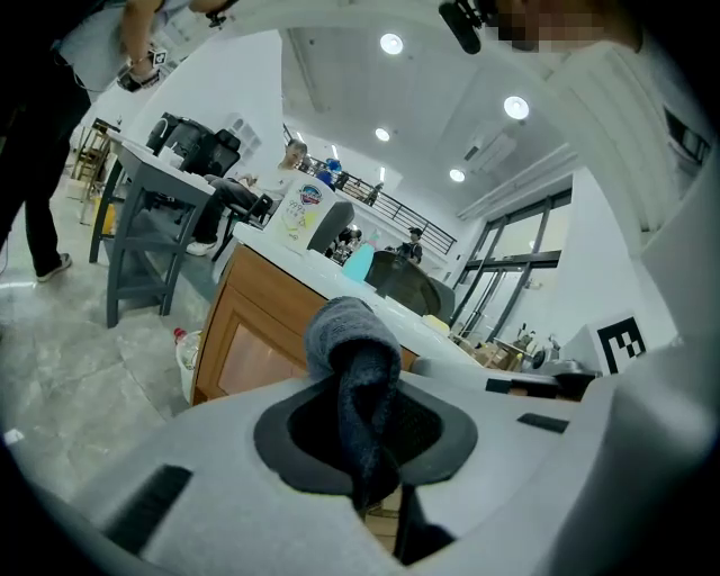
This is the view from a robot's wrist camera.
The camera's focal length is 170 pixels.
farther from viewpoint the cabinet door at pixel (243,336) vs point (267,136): point (267,136)
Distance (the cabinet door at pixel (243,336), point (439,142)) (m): 5.86
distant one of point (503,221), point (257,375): point (503,221)
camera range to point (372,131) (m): 4.15
